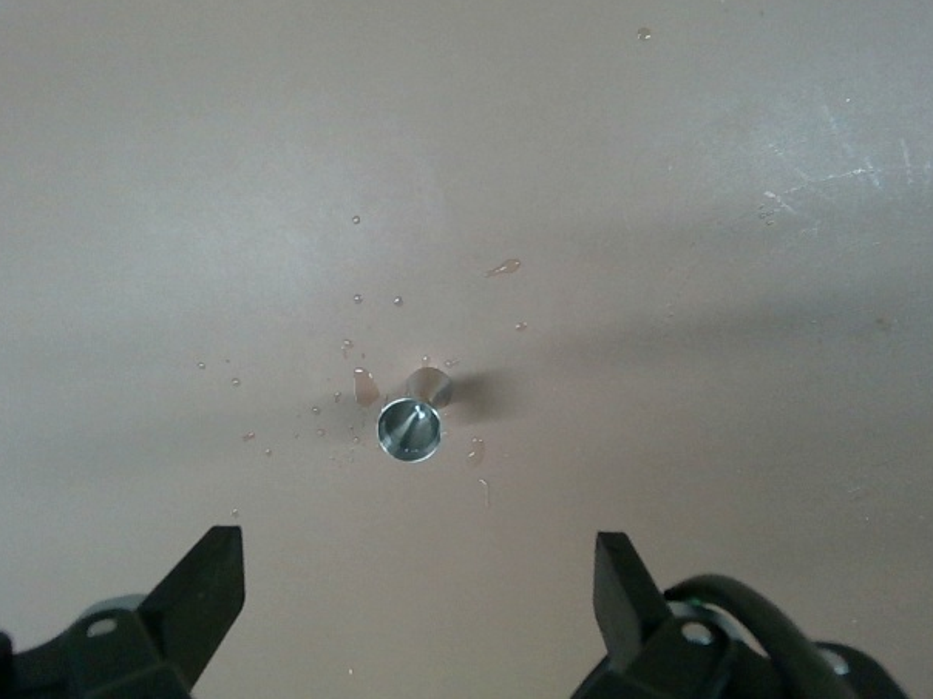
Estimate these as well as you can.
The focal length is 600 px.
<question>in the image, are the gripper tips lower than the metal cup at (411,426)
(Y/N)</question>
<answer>Y.</answer>
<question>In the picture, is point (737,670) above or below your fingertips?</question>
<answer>Below.</answer>
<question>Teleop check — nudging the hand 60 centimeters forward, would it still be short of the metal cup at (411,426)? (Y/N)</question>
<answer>N.</answer>
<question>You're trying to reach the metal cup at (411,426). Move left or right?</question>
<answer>Left.</answer>
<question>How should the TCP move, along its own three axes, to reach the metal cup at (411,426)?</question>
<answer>2.4 centimeters to the left; 2.9 centimeters down; 27.3 centimeters forward.</answer>
